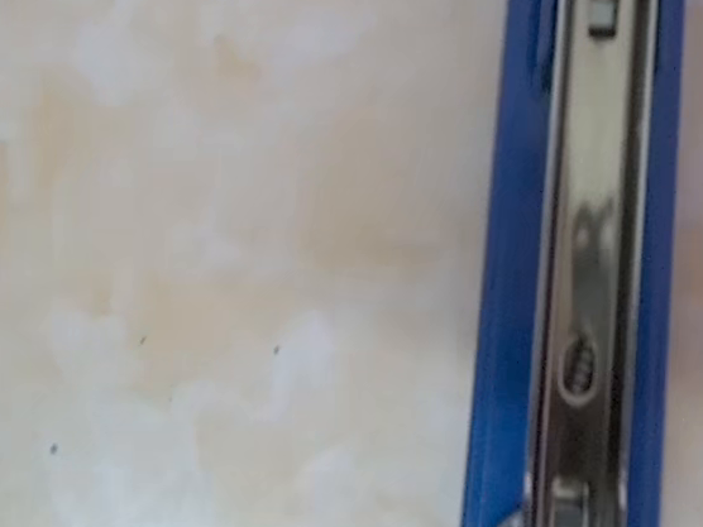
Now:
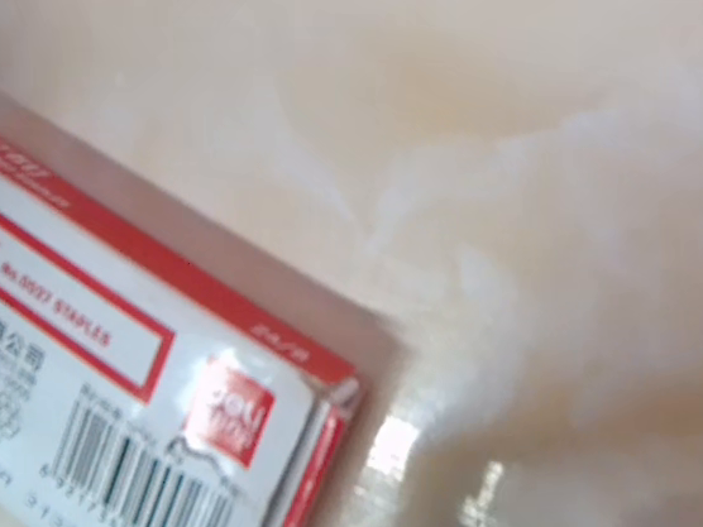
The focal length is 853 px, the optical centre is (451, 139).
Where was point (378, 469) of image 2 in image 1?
out of view
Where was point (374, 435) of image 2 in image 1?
out of view
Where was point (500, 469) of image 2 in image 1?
out of view
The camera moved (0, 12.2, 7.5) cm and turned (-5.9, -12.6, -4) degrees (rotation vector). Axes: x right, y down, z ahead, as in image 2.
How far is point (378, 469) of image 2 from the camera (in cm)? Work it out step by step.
In image 1: out of view, so can't triangulate
Depth by eye ≈ 11.0 cm
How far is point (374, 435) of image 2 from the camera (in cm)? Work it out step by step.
In image 1: out of view, so can't triangulate
Depth by eye ≈ 11.0 cm
